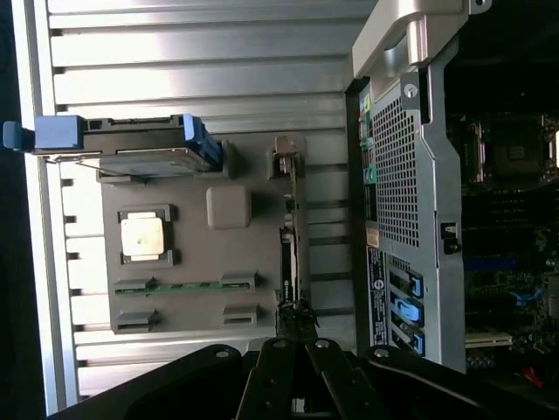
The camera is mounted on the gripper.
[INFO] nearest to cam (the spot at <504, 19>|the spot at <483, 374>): spot at <504, 19>
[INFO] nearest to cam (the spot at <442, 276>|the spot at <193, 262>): spot at <442, 276>
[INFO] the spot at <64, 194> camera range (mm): 370
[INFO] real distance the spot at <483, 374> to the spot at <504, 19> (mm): 341
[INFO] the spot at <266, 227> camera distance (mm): 373
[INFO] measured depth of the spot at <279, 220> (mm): 373
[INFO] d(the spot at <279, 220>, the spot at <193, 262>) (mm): 102
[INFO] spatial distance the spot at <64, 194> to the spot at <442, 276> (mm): 375
